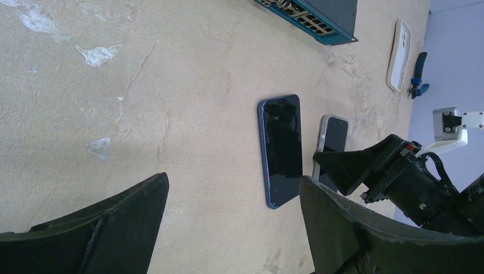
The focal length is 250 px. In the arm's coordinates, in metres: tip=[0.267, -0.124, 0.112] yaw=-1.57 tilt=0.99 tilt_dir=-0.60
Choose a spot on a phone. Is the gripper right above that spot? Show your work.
Phone: at (278, 109)
Spot straight below the gripper: (163, 158)
Gap right in the image ≈ 0.144 m
Gap up in the image ≈ 0.049 m
Image right, in the arm's axes = (cos(yaw), sin(yaw)) = (cos(-1.57), sin(-1.57)) = (0.001, -1.000)
Image up, in the arm's axes = (-sin(yaw), cos(yaw)) = (1.000, 0.001)
Move = gap right * image right + gap up * image up = 0.144 * (0.001, -1.000) + 0.049 * (1.000, 0.001) = (0.049, -0.144) m
New position = tip + move = (0.267, -0.124) + (0.049, -0.144) = (0.316, -0.268) m
Distance to move = sqrt(0.049^2 + (-0.144)^2) = 0.152 m
Lined up (within 0.02 m)? 0.152 >= 0.02, so no
